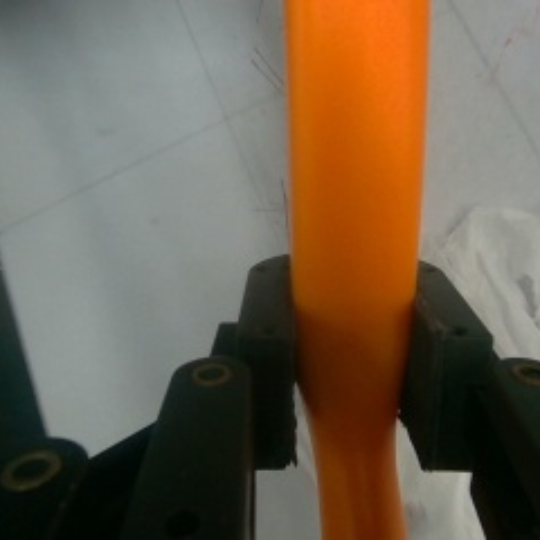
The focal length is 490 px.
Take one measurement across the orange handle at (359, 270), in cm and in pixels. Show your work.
True size ~ 2.1 cm
Endpoints: (293, 270), (415, 270)
Size in the image = 415 - 293 = 122 px
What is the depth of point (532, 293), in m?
0.157
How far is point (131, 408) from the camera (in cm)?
17.6
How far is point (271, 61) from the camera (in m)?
0.186
